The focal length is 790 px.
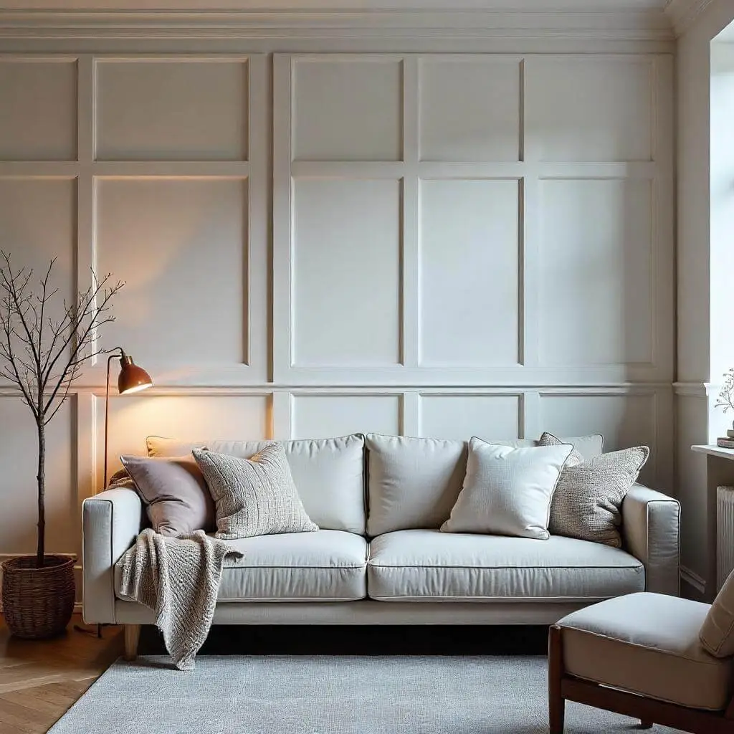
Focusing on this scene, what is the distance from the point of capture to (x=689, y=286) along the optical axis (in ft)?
12.6

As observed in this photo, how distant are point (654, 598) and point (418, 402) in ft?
5.54

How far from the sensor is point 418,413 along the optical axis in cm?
397

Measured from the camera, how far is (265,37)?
156 inches

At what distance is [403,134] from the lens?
13.0 ft

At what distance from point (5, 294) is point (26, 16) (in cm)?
137

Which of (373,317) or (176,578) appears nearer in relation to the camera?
(176,578)

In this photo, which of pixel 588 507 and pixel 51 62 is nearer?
pixel 588 507

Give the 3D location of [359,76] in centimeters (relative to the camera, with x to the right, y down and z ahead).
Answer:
(-4, -146, 397)

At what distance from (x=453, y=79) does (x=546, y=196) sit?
0.75m

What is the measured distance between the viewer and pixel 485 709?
2.63 meters

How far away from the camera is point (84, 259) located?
12.9ft

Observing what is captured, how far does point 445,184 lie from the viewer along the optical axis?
398cm

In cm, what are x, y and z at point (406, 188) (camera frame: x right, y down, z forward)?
(20, -90, 396)

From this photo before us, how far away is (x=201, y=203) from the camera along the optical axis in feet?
13.0

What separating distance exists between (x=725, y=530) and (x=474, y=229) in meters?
1.81

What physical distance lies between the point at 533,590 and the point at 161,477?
158 centimetres

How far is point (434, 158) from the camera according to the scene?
3.98 metres

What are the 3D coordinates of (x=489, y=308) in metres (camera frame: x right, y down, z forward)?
(0.62, -0.29, 3.98)

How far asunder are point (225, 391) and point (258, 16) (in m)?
1.84
